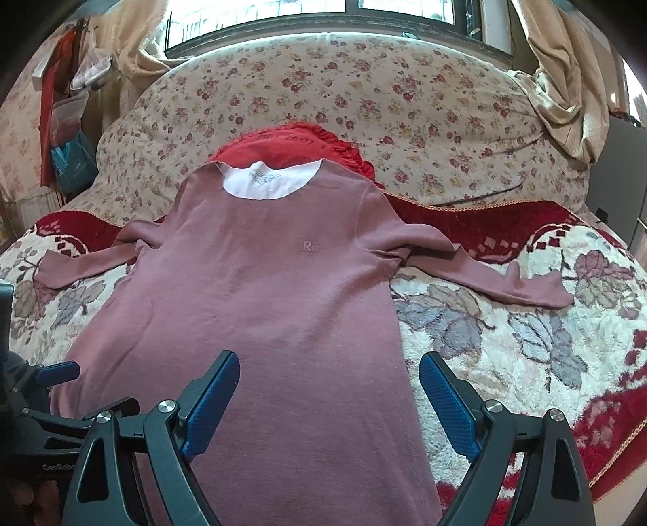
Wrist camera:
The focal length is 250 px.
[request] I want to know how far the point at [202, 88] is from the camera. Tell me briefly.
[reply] Close to 18.0 inches.
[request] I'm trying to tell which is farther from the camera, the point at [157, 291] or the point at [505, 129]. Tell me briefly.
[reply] Farther: the point at [505, 129]
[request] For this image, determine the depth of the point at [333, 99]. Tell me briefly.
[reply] Somewhere near 17.9 inches.
